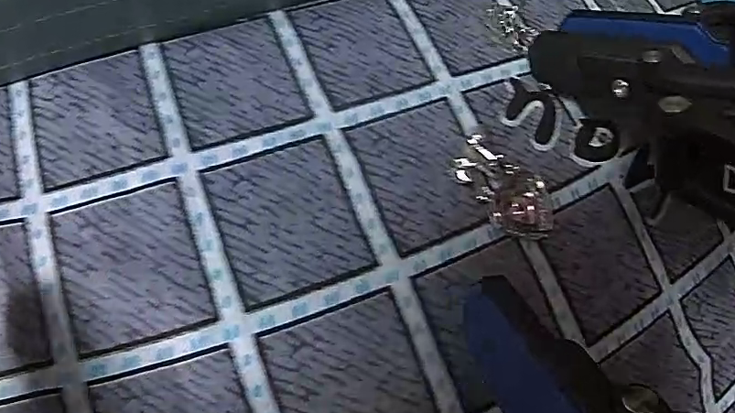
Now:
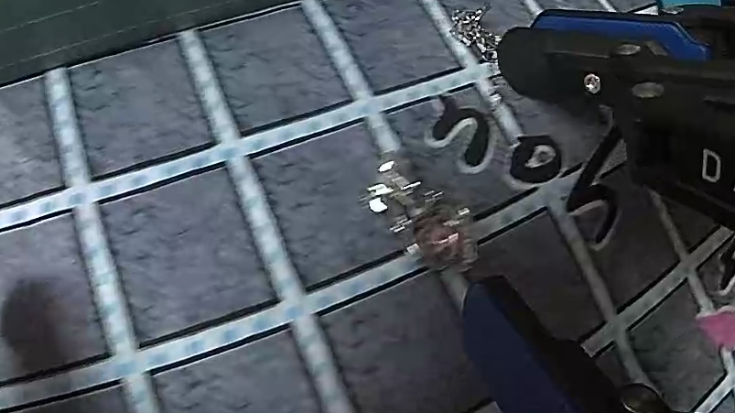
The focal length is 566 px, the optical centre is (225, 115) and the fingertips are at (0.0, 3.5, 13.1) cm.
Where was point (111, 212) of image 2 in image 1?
[213, 181]
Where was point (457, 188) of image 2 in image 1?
[530, 164]
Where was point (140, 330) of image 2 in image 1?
[246, 294]
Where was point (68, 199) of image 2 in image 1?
[170, 168]
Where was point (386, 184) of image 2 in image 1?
[470, 157]
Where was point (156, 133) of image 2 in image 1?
[254, 106]
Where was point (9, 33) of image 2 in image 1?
[102, 7]
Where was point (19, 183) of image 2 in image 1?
[118, 153]
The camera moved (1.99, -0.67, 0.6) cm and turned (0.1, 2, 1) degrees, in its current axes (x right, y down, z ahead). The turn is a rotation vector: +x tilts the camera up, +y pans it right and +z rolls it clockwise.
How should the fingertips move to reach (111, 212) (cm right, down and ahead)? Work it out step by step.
Match in image 1: (213, 181)
Lens distortion: small
Corrected for the turn = (213, 181) rotated by (-0.1, -2, -1) degrees = (194, 182)
Shift in x = 194 − 111 = 83 px
Pixels from centre = 194 − 225 = -31 px
Depth = (focal length × move right − pixels from centre × move ahead) / shift = (566 × 1.99 − (-31) × 0.6) / 83 = (1126.34 − (-18.6)) / 83 = 1144.94 / 83 = 13.8 cm
Right of the camera = (x − centre x) × depth / focal length = (111 − 225) × 13.8 / 566 = -2.8 cm
Down from the camera = (y − centre y) × depth / focal length = (212 − 115) × 13.8 / 566 = 2.4 cm
From the fingertips = (right, down, depth) − fingertips = (-2.8, 2.4, 13.8) − (0.0, 3.5, 13.1) = (-2.8, -1.1, 0.7) cm
If I closed now, would that point be between the fingertips? maybe
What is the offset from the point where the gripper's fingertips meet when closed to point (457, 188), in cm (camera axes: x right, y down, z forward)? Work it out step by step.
Match in image 1: (530, 164)
Lens distortion: too large to triangulate
Depth ≈ 13.8 cm
Right of the camera ≈ 6.0 cm
Down from the camera ≈ 1.9 cm
From the fingertips = (right, down, depth) − fingertips = (6.0, 1.9, 13.8) − (0.0, 3.5, 13.1) = (6.0, -1.6, 0.7) cm
If I closed now, would that point be between the fingertips? no
